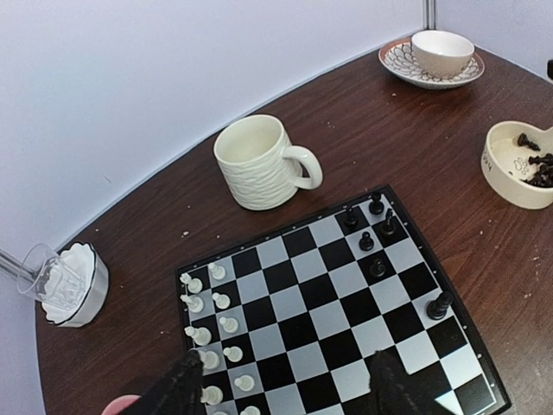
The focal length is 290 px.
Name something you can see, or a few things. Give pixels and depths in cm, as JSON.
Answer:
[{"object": "cream bowl", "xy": [501, 173], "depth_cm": 27.9}, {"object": "board", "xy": [298, 333], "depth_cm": 26.3}]

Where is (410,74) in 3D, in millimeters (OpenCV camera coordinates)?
(237, -264, 466)

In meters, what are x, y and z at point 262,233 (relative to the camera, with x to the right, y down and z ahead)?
(-0.027, 0.022, 0.359)

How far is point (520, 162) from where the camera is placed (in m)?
0.30

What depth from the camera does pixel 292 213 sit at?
36.7 cm

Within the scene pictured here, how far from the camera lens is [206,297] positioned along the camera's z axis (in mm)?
308

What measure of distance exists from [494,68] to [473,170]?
33.0 centimetres

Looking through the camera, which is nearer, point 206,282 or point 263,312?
point 263,312

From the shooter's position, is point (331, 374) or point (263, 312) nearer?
point (331, 374)

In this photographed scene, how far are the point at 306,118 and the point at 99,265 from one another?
40.2cm

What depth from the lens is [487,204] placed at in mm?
298

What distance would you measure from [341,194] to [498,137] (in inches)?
9.82

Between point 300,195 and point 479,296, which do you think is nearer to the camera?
point 479,296

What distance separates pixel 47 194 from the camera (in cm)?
41.9

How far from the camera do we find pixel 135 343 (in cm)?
31.3

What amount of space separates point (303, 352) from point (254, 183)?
0.19 m

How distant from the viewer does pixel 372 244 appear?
0.957 ft

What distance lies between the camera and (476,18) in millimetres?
499
